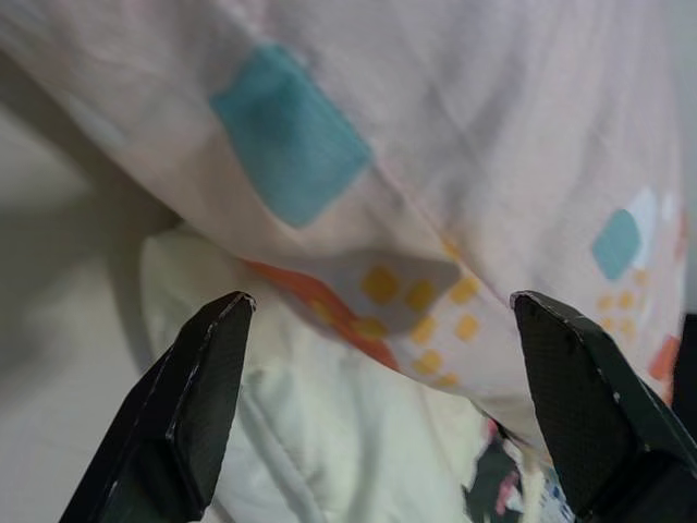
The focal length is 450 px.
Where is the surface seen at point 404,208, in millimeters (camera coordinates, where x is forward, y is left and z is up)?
(105, -12, 12)

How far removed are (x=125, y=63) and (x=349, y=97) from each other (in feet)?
0.14

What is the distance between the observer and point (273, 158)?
90mm

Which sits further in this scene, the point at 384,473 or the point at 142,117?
the point at 384,473

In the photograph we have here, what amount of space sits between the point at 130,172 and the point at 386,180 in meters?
0.06

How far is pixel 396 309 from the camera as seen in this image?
123 millimetres

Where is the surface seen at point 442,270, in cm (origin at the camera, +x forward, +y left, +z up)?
(11.8, -2.4, -0.3)

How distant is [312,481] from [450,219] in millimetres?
114

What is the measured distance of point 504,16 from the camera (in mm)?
92

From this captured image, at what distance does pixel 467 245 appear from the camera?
0.386ft

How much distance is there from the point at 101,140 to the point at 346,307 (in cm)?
7.2

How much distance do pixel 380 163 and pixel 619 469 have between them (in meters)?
0.07

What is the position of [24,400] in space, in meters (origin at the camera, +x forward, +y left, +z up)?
(0.139, 0.104, -0.045)

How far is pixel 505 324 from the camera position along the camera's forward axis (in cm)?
13.2

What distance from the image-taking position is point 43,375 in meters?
0.14

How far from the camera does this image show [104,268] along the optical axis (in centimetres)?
15.6

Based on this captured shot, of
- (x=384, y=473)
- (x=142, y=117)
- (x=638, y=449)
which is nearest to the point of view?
(x=638, y=449)

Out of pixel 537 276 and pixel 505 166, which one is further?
pixel 537 276

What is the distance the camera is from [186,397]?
0.07 meters

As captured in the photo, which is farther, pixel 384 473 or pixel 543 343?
pixel 384 473

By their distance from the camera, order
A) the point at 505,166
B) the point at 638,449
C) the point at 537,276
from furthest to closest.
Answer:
the point at 537,276
the point at 505,166
the point at 638,449

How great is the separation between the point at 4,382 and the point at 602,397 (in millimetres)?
163

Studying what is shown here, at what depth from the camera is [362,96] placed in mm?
89
